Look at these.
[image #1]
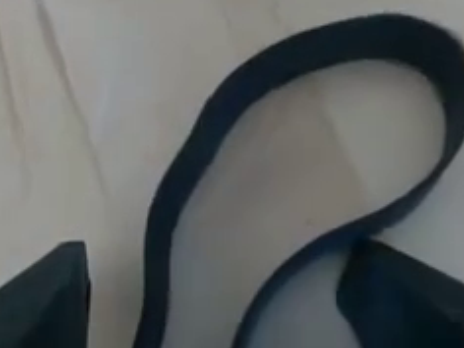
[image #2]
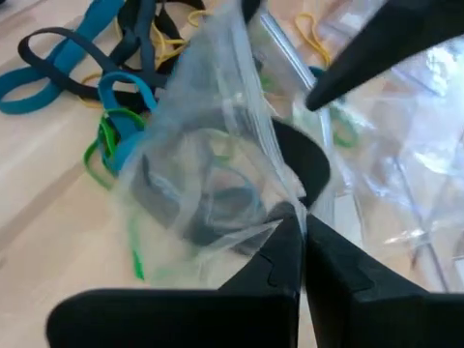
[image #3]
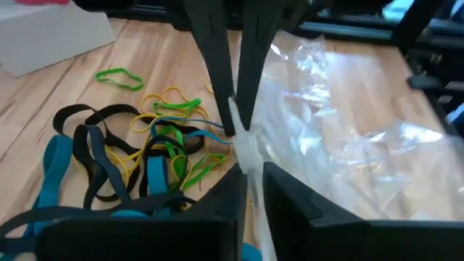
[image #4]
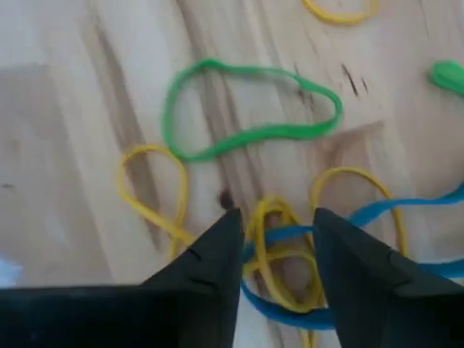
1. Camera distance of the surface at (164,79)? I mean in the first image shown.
11.6 cm
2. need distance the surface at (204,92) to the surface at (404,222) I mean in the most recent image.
10.2 cm
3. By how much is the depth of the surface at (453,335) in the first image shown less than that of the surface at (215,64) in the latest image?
4.8 cm
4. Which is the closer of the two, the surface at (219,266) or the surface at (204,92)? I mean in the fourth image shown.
the surface at (219,266)
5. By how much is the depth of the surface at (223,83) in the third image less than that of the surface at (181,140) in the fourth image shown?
2.6 cm
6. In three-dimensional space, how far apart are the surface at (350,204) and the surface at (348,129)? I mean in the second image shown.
8.2 cm
